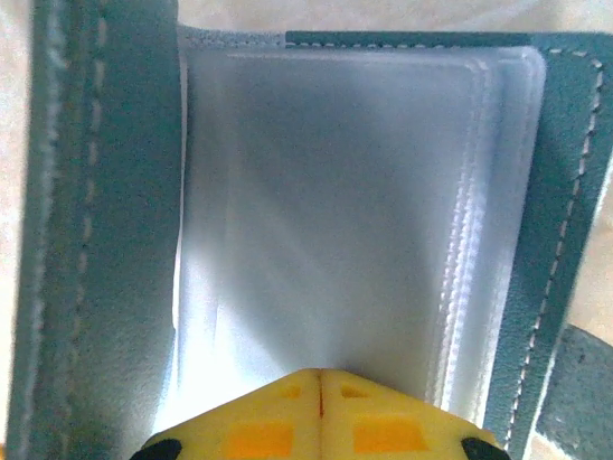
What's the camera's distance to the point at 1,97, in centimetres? 17.0 centimetres
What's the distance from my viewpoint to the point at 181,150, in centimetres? 9.5 centimetres
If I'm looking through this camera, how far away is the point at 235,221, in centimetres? 9.6 centimetres
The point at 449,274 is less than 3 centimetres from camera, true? no
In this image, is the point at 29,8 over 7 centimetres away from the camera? yes
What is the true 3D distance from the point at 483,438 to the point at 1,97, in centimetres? 19.7 centimetres
